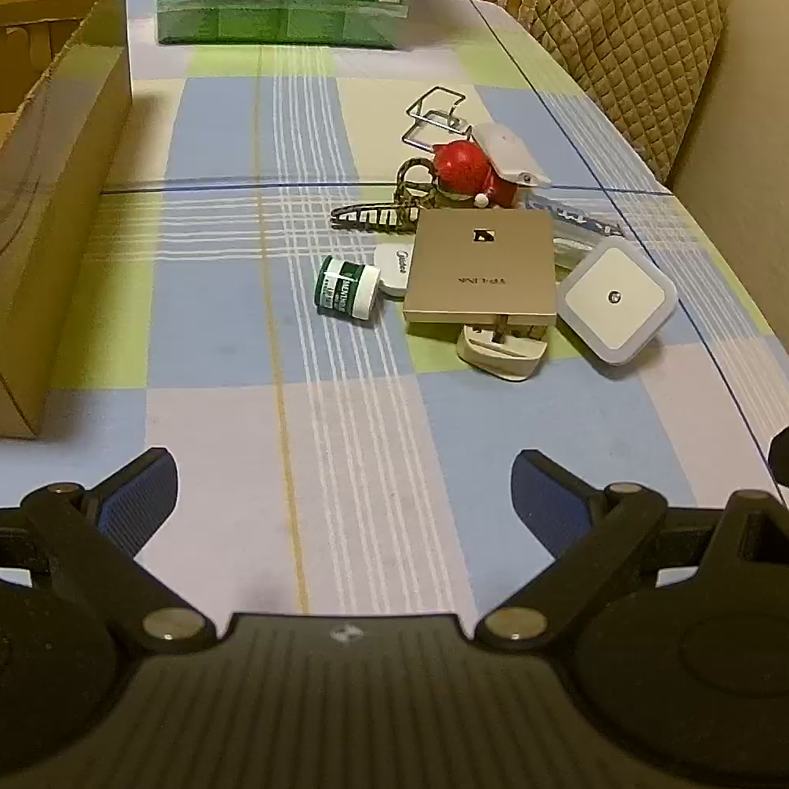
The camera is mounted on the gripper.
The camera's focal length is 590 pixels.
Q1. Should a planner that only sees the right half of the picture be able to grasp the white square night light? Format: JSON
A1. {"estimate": "yes"}

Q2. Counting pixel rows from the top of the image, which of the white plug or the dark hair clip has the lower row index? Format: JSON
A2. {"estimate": "the dark hair clip"}

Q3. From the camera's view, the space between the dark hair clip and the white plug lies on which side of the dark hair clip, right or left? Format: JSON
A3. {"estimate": "right"}

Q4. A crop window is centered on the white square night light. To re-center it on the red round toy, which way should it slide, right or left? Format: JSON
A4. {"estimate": "left"}

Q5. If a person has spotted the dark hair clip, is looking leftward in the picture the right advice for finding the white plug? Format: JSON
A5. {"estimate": "no"}

